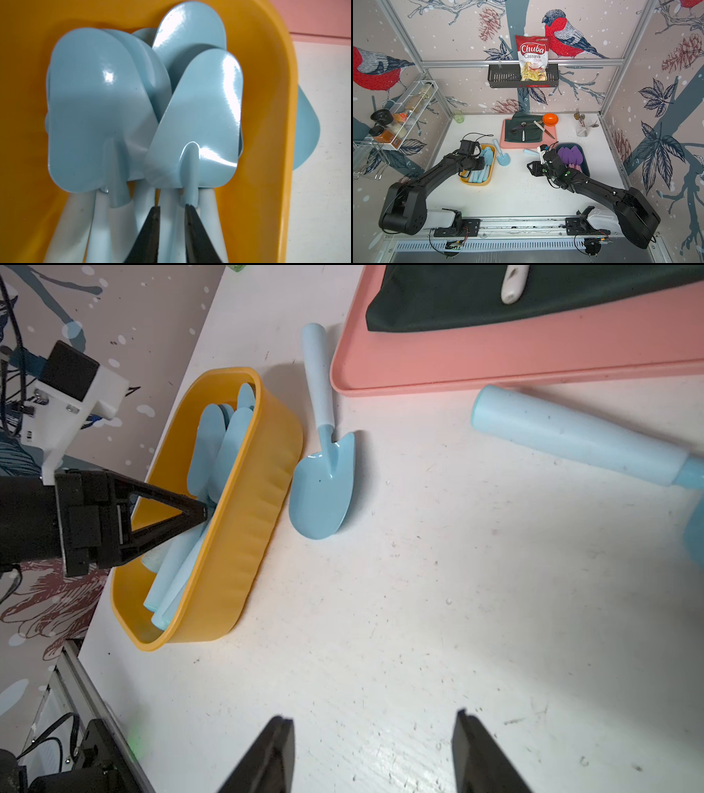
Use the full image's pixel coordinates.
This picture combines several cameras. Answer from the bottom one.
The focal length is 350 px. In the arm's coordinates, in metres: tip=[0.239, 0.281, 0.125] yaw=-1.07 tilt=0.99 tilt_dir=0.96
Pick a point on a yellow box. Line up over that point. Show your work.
Yellow box: at (241, 528)
Spot straight below the gripper: (494, 709)
Gap right in the picture ≈ -0.184 m
Gap up in the picture ≈ 0.125 m
Picture right, in the arm's axes = (cos(yaw), sin(yaw)) = (cos(-1.07), sin(-1.07)) = (0.480, -0.877)
Picture up, in the arm's axes = (-sin(yaw), cos(yaw)) = (0.877, 0.480)
Move = gap right × picture right + gap up × picture up = -0.184 × (0.480, -0.877) + 0.125 × (0.877, 0.480) = (0.021, 0.221) m
Target = tip + move = (0.239, 0.281) + (0.021, 0.221) = (0.260, 0.502) m
Distance to move = √(0.021² + 0.221²) = 0.222 m
Lined up before the move (within 0.02 m)? 0.222 ≥ 0.02, so no
